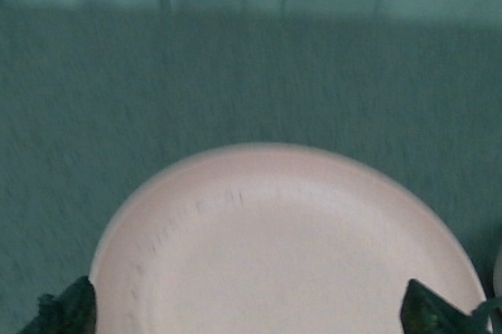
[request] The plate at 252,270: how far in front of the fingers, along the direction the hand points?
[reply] 0.179 m or so.
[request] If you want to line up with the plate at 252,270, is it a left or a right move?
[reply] It's right for the plate at 252,270.
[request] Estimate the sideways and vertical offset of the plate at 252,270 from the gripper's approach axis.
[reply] Move 0.027 m to the right and 0.130 m down.
